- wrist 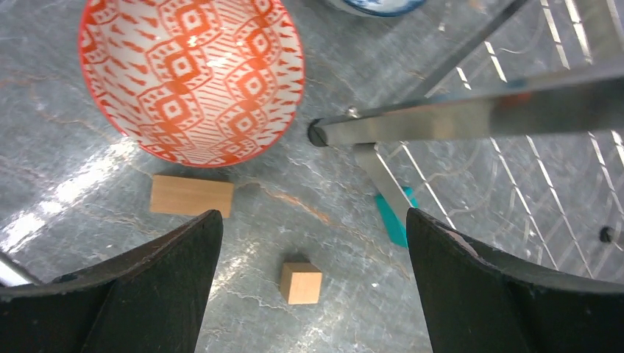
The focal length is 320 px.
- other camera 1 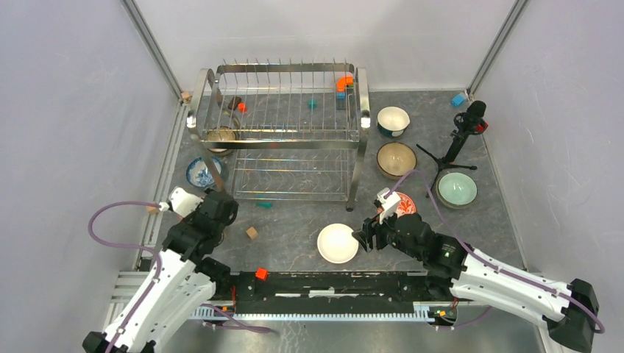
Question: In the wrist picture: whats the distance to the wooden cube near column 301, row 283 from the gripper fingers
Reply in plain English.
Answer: The distance from the fingertips to the wooden cube near column 301, row 283 is 11.2 cm.

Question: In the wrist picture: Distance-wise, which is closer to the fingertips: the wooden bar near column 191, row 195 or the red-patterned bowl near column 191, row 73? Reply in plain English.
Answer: If you compare the wooden bar near column 191, row 195 and the red-patterned bowl near column 191, row 73, the one nearest the gripper jaws is the wooden bar.

